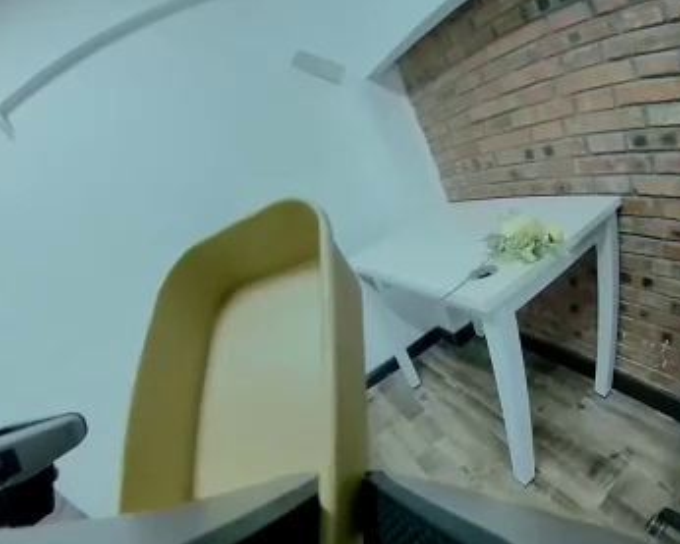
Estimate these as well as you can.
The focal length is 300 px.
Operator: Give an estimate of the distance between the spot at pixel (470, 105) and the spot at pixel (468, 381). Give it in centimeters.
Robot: 118.9 centimetres
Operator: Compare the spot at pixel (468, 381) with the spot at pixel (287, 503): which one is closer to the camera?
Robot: The spot at pixel (287, 503)
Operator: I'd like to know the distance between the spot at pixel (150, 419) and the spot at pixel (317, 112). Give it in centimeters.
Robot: 138.4 centimetres
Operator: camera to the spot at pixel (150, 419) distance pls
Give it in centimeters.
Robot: 12.7 centimetres
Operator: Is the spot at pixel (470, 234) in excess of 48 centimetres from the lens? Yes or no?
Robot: Yes
